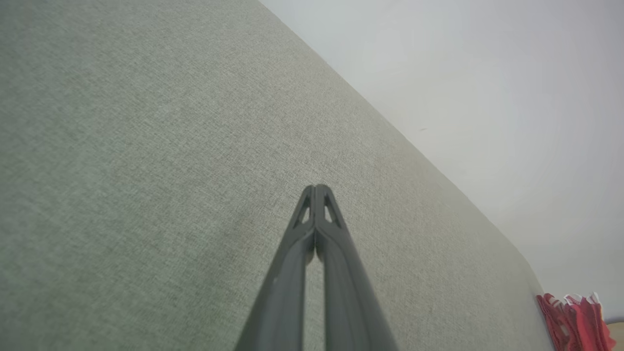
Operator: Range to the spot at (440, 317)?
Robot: I'd estimate 22.6 cm.
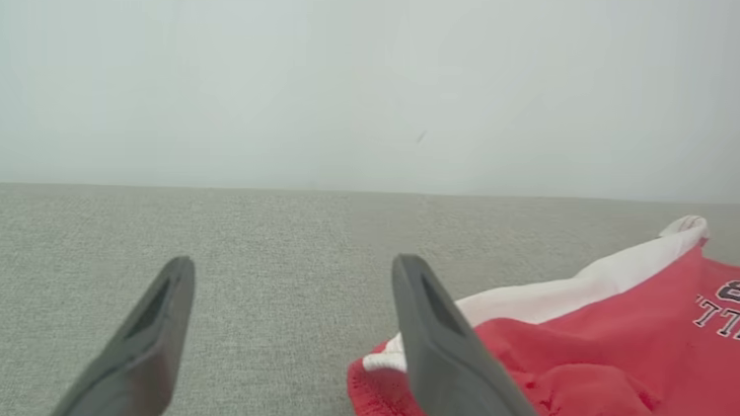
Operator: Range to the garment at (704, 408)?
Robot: I'd estimate 24.3 cm.
